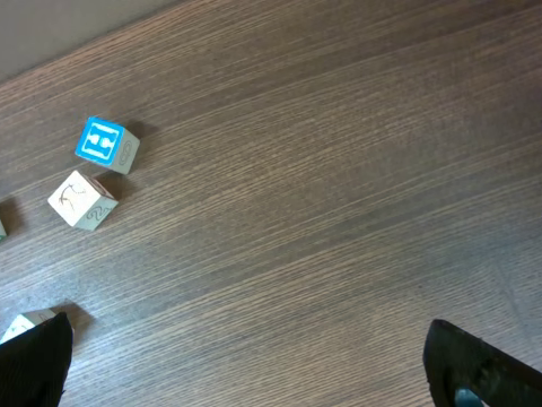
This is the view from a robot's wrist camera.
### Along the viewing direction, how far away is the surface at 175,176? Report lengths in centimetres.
28.3

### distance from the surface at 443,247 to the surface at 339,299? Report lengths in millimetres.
82

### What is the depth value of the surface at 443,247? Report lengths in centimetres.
26.7

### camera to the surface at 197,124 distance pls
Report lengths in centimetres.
28.9

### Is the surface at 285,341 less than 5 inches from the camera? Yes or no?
no

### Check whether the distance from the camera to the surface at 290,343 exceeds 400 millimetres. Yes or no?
no

